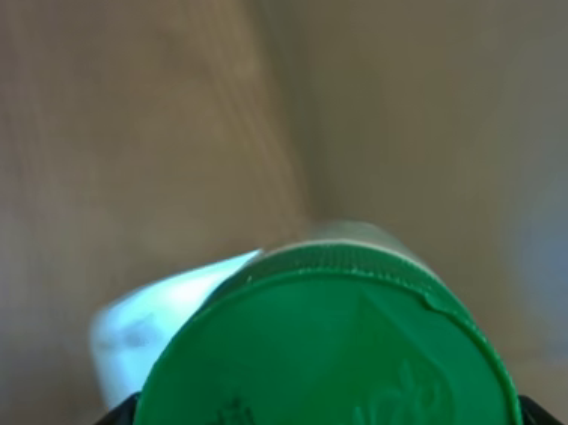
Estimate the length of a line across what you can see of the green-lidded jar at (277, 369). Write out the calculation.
True size ~ 5.5 cm
Edge pixels: (154, 369), (503, 369)
Size in pixels = 503 - 154 = 349 px
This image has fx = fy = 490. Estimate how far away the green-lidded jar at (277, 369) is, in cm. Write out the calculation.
Distance from the camera = focal length * true size / size in pixels = 490 * 5.5 / 349 = 7.7 cm
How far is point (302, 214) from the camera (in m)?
0.330
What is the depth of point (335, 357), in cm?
7.7
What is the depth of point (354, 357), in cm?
7.7
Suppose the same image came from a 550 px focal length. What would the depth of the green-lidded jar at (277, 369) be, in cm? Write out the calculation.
Distance from the camera = focal length * true size / size in pixels = 550 * 5.5 / 349 = 8.7 cm
